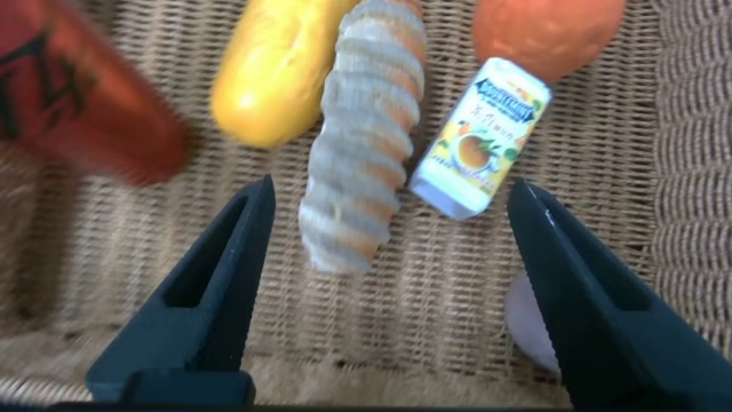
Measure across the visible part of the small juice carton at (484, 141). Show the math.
Actual span ≈ 4.1 cm
Edges: (447, 120), (515, 160)
Span in the image = √((515 - 447)² + (160 - 120)²) = 79 px
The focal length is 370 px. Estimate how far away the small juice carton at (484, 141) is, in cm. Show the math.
Distance from the camera = focal length × actual span / span in the image = 370 × 4.1 / 79 = 19.2 cm
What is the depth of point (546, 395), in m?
0.220
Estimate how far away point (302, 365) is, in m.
0.211
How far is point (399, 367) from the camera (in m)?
0.223
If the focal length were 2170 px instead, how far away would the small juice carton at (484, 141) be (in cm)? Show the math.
Distance from the camera = focal length × actual span / span in the image = 2170 × 4.1 / 79 = 112.6 cm
